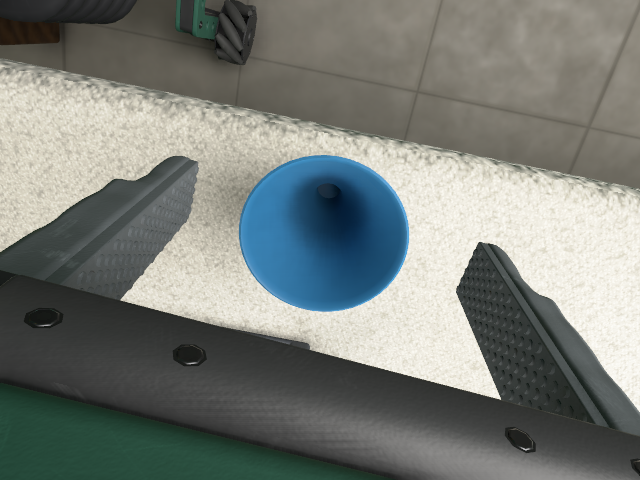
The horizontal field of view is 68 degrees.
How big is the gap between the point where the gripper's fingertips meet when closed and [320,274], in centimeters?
13.1

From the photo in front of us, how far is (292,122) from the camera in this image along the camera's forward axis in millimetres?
370

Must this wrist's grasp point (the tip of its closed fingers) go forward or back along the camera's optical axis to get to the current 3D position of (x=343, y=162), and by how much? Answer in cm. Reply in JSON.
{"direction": "forward", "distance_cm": 7.3}

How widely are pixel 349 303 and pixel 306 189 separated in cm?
8.7

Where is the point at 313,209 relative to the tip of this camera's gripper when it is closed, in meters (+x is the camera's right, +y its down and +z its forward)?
(-0.010, -0.018, 0.161)

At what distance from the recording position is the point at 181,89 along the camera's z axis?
3.571 feet

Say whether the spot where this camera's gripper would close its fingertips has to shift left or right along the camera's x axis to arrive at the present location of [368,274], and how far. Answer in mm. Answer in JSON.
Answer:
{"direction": "right", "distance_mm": 26}

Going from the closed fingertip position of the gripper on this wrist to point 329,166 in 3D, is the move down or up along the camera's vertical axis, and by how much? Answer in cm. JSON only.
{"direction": "up", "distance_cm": 3.9}

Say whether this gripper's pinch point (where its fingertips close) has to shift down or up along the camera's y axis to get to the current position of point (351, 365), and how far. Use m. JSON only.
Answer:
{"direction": "down", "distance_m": 0.024}

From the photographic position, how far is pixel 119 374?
61 mm

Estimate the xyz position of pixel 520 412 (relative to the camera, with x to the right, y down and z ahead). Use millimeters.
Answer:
(32, 28, 77)

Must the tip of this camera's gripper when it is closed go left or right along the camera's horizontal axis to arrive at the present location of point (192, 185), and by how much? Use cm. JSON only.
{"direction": "left", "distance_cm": 5.3}

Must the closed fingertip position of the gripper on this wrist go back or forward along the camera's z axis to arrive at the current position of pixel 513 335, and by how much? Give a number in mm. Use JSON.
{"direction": "back", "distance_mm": 47}

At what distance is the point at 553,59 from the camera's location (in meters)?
1.023

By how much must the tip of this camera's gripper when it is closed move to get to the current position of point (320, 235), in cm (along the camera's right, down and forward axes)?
(-0.5, 0.1, 15.0)

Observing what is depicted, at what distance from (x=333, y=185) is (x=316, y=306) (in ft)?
0.366

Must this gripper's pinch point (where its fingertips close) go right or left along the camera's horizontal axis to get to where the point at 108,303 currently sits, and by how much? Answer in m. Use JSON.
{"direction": "left", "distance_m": 0.038}

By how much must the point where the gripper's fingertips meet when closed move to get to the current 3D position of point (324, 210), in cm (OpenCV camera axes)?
(-0.2, -1.8, 16.7)

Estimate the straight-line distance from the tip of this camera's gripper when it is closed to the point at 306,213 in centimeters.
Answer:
15.5

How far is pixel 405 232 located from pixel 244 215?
0.307ft
